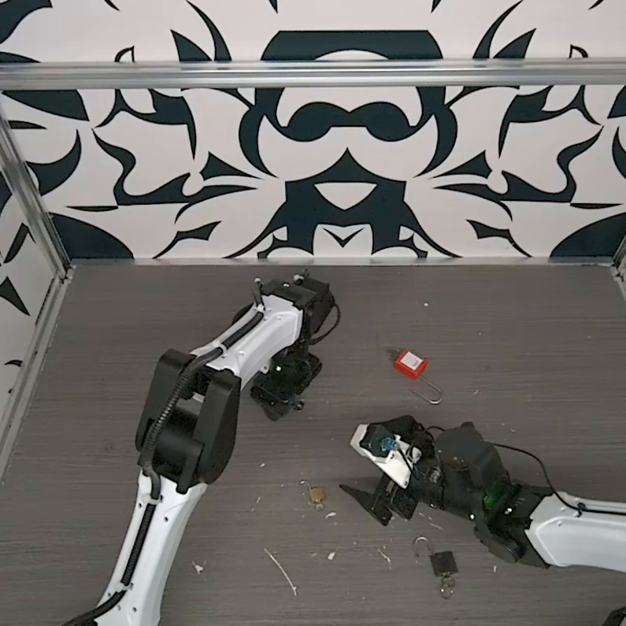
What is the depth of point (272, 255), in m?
1.278
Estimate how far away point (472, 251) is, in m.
1.286
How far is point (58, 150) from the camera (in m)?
1.086
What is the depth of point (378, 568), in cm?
85.6
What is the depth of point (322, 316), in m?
0.907
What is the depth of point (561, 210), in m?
1.199
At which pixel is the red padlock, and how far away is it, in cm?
(409, 362), 106.4 cm
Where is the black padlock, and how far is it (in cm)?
(445, 565), 85.1 cm
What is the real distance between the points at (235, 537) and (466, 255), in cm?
76.2
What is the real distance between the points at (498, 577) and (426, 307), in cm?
51.6
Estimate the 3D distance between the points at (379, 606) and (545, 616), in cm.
22.7
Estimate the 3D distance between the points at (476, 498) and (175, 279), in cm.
79.9
